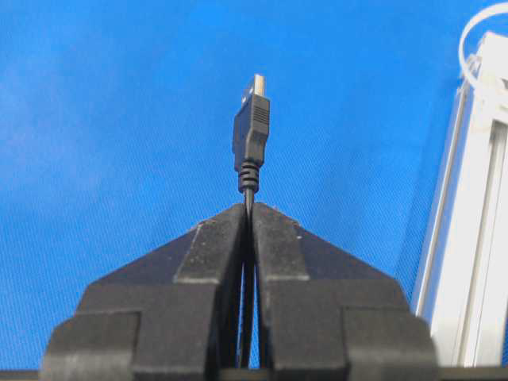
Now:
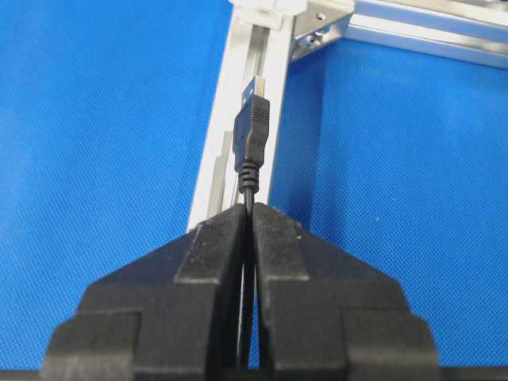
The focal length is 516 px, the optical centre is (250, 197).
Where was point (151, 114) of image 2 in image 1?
[372, 184]
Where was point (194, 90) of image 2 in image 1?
[413, 167]
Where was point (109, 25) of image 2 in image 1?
[336, 90]
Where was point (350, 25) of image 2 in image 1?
out of view
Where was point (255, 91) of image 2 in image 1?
moved
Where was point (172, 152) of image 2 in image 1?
[391, 225]
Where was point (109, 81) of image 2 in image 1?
[335, 145]
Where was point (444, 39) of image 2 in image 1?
out of view
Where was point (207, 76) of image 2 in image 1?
[425, 155]
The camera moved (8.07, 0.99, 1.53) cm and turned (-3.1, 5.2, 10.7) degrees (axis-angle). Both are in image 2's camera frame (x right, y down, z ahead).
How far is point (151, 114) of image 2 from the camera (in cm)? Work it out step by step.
Same point in image 1: (372, 184)
Lens distortion: small
With the camera's turn undone = (372, 184) rotated by (3.1, -5.2, -10.7) degrees = (317, 139)
Parallax in x = 317 − 151 = 166 px
Pixels from centre = 317 − 250 = 67 px
Depth = (focal length × move right − pixels from centre × move ahead) / parallax = (516 × 8.07 − 67 × 1.53) / 166 = (4164.12 − 102.51) / 166 = 4061.61 / 166 = 24.5 cm
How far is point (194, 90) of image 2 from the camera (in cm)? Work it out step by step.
Same point in image 1: (413, 167)
Lens distortion: small
With the camera's turn undone = (413, 167) rotated by (3.1, -5.2, -10.7) degrees = (353, 115)
Parallax in x = 353 − 194 = 159 px
Pixels from centre = 353 − 250 = 103 px
Depth = (focal length × move right − pixels from centre × move ahead) / parallax = (516 × 8.07 − 103 × 1.53) / 159 = (4164.12 − 157.59) / 159 = 4006.53 / 159 = 25.2 cm
